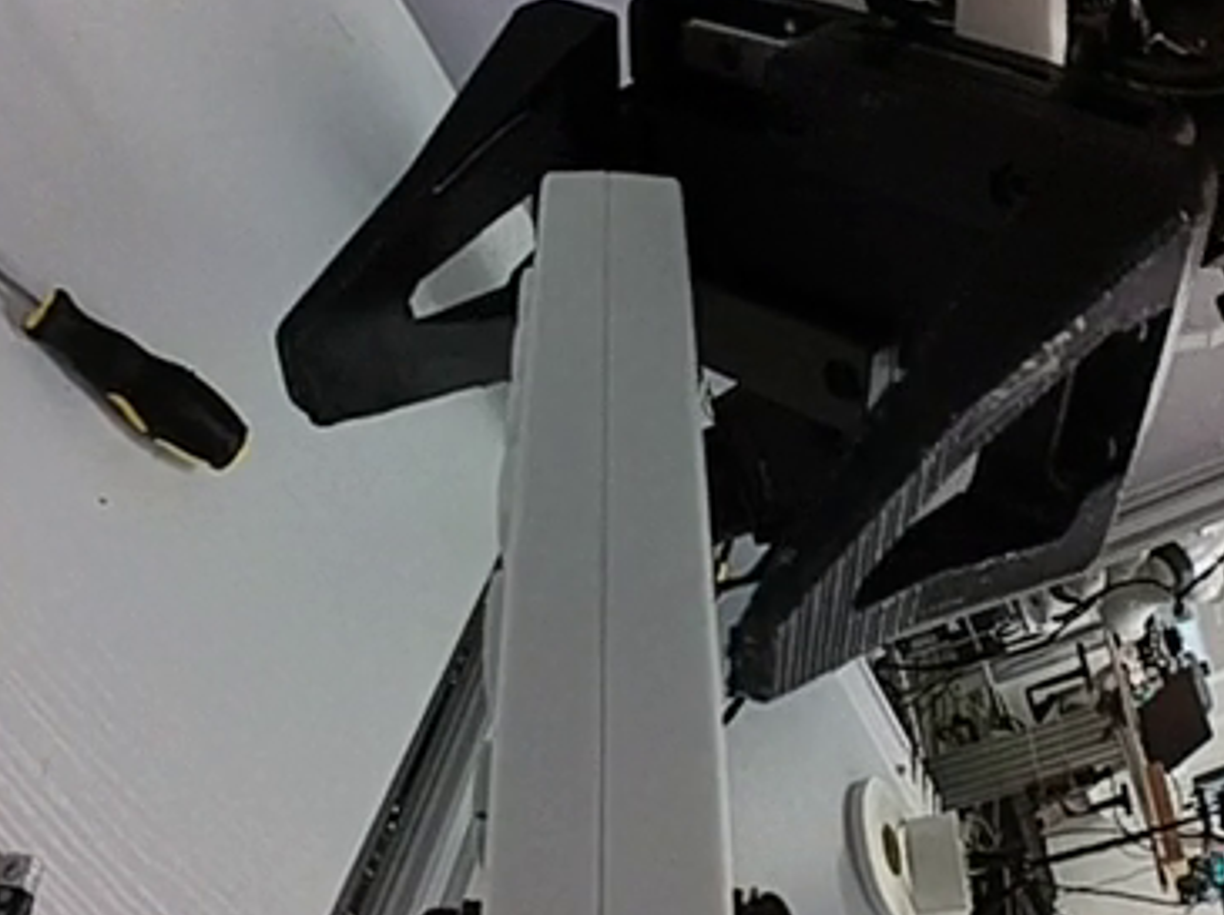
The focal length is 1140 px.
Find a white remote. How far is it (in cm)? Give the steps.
Pixel: (612, 695)
Opposite edges: (487, 683), (719, 683)
Apparent size = 719 - 487 = 232 px
True size ~ 1.9 cm
Depth = focal length * true size / apparent size = 1140 * 1.9 / 232 = 9.3 cm
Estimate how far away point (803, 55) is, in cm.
18.3
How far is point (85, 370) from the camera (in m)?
0.335
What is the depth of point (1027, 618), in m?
2.621
